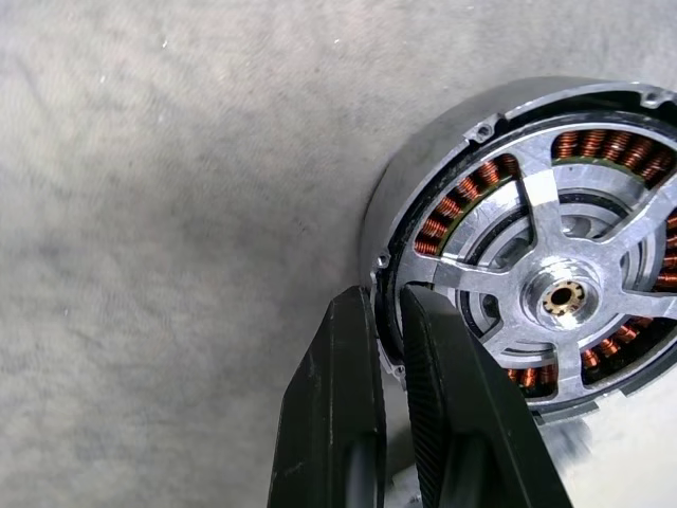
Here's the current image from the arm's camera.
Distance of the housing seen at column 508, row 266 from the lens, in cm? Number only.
9.9
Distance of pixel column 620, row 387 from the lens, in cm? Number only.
11.8
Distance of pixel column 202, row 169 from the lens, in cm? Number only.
9.7
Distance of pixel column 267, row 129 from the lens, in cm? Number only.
9.8
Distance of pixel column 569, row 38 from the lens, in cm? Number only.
10.9
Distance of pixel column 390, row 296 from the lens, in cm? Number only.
10.0
